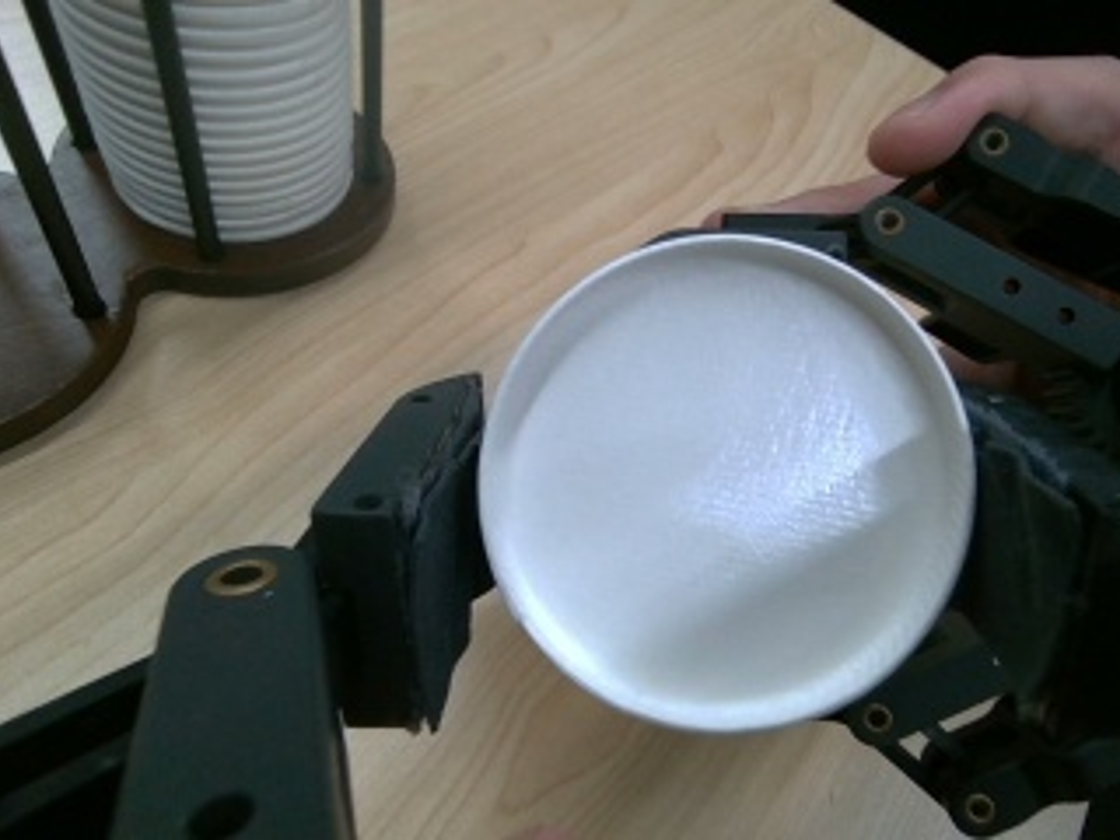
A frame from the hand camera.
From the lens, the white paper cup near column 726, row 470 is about 9 centimeters away.
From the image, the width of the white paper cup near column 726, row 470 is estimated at 5 centimeters.
